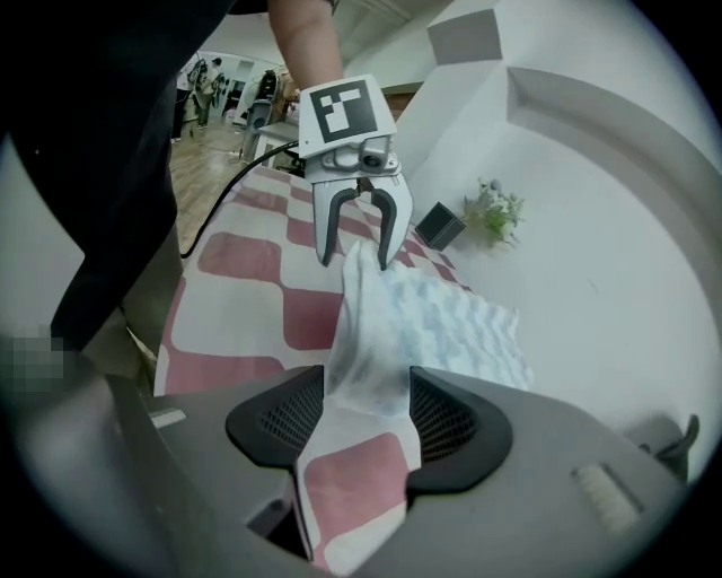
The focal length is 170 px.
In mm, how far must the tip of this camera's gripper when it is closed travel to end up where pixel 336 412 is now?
48

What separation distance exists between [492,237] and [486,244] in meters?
0.03

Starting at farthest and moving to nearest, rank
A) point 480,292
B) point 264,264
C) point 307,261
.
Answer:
1. point 480,292
2. point 307,261
3. point 264,264

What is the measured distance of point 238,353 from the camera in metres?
0.10

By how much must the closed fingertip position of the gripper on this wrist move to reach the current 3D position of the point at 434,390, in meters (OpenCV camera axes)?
(0.044, 0.001, -0.032)

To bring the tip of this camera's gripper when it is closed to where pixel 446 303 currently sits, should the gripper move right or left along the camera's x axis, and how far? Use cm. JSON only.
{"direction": "right", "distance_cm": 12.1}

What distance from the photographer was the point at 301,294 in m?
0.17

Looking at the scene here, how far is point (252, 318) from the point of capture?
0.414ft

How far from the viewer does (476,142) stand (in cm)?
44.9

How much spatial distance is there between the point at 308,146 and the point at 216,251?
0.14m

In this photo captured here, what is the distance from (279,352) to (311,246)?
148mm

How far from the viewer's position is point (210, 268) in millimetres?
130

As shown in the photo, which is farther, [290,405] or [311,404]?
[311,404]

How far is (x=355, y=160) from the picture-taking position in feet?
0.49

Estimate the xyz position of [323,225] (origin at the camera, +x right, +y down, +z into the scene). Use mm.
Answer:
(-44, -68, 187)

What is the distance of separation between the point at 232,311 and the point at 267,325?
0.106 feet

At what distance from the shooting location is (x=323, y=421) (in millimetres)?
104

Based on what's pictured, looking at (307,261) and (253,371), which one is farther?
(307,261)

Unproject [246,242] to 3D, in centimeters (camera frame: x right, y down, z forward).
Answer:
(-13.3, -4.9, 17.2)

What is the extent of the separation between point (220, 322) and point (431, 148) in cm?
70.9

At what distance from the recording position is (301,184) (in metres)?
0.35

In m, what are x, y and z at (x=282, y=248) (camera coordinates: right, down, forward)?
(-0.096, -0.044, 0.195)

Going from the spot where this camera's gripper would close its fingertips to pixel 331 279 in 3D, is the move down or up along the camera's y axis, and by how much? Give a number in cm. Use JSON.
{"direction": "up", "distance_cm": 5.9}

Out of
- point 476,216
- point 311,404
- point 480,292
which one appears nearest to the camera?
point 311,404

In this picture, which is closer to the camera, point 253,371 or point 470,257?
point 253,371

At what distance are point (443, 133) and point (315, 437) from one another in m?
0.76

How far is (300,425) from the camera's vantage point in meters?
0.08
